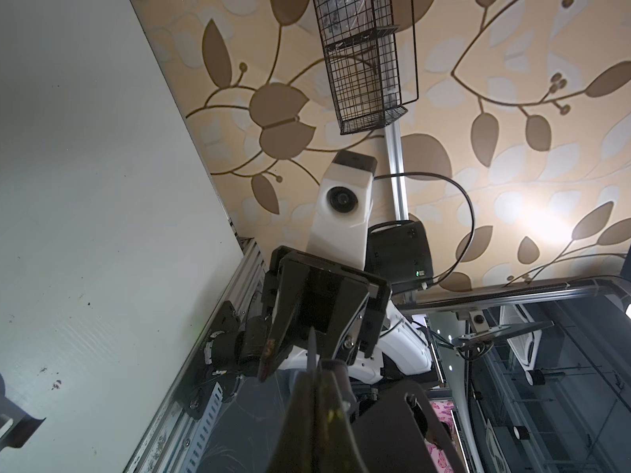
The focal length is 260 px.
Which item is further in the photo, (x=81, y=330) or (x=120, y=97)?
(x=120, y=97)

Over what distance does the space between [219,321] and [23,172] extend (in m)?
0.356

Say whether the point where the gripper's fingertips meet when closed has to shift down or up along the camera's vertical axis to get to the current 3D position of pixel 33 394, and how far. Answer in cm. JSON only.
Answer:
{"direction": "down", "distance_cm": 9.2}

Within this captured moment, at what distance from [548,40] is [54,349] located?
0.841 metres

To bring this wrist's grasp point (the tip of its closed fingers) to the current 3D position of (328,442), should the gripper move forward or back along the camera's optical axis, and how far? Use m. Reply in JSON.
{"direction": "back", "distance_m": 0.032}

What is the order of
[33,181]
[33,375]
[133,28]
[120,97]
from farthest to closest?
[133,28] → [120,97] → [33,181] → [33,375]

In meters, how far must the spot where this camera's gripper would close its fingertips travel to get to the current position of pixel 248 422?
0.606

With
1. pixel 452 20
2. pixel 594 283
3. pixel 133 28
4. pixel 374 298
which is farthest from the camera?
pixel 594 283

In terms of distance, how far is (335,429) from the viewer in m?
0.067

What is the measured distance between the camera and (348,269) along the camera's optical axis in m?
0.222

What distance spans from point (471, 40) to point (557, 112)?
0.734ft

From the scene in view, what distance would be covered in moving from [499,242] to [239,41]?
74.7cm

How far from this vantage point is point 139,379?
35.8 centimetres

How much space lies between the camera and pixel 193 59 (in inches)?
21.94

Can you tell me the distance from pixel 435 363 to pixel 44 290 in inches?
20.81

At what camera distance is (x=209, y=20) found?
522mm

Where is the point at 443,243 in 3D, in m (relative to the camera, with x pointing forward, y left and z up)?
(0.693, -0.336, -0.018)

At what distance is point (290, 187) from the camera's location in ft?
2.211

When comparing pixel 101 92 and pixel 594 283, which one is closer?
pixel 101 92

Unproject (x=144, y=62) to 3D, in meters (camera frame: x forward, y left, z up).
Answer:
(0.449, 0.292, 0.277)

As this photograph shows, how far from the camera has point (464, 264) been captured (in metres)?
0.716

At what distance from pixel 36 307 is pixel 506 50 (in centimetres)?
77.5

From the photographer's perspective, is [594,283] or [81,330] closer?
[81,330]

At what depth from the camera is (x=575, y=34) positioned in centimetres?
46.4

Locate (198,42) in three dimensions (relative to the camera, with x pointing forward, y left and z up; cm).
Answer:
(54.1, 24.1, 37.3)

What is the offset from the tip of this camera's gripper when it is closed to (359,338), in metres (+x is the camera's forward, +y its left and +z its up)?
(0.126, -0.037, -0.030)

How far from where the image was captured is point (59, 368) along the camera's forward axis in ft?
0.902
